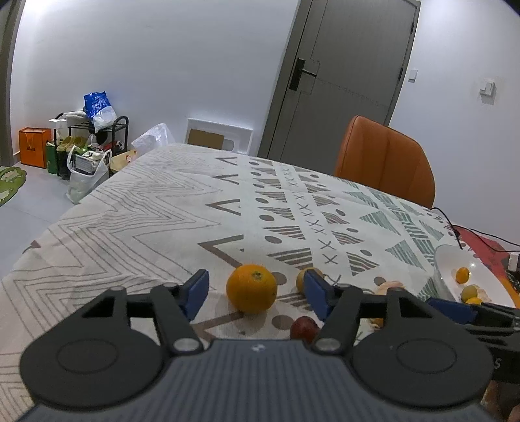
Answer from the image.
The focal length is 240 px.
Q: Wider than 0.026 metres? I mean the large orange at (252, 287).
[A] Yes
[B] No
A: A
Q: Between the large orange at (252, 287) and the white plate, which is at greater depth?
[A] the white plate
[B] the large orange
A: A
Q: For the log: distance between the large orange at (252, 287) and the white plate at (450, 258)?
[A] 0.32 metres
[B] 0.15 metres
A: A
